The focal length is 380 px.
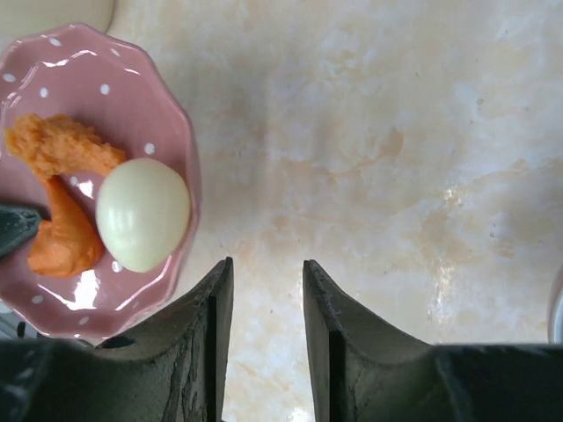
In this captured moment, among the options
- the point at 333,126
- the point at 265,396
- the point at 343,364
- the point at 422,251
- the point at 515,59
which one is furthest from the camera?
the point at 265,396

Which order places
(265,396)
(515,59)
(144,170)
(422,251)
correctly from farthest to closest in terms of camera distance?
(265,396) → (422,251) → (515,59) → (144,170)

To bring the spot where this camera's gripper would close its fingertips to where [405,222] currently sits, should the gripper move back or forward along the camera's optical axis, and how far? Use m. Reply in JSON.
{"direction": "forward", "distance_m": 0.115}

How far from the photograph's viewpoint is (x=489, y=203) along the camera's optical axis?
0.235 metres

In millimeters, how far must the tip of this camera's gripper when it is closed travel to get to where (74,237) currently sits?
145

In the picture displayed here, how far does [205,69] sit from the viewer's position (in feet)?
1.184

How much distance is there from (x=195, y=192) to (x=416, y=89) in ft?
0.532

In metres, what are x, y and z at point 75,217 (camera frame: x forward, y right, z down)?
(0.234, -0.128, 0.004)

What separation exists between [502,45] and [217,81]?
0.755 feet

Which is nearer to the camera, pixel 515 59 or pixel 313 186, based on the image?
pixel 515 59

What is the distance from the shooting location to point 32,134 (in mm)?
211

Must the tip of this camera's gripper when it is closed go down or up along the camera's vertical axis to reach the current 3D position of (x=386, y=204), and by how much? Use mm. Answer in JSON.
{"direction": "up", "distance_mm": 26}

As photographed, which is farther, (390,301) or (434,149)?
(390,301)

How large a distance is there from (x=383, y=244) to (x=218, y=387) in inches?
7.67

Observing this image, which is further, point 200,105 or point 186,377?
point 200,105

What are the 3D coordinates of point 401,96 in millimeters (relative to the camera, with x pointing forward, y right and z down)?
(261, 82, -79)

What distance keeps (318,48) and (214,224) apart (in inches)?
7.17

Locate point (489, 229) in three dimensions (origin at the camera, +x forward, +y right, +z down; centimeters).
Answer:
(23.6, 12.9, 1.2)

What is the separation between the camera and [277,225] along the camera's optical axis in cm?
32.5

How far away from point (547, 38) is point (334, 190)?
0.518 feet

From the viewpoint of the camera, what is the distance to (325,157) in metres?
0.295

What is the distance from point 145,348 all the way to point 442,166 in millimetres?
229

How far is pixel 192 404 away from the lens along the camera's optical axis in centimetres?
7.1

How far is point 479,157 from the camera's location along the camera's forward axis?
236 millimetres

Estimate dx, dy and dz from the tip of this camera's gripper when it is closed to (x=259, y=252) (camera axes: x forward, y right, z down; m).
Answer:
(0.188, -0.014, 0.016)

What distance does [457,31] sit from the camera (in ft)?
0.783

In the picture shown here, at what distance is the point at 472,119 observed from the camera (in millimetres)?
237
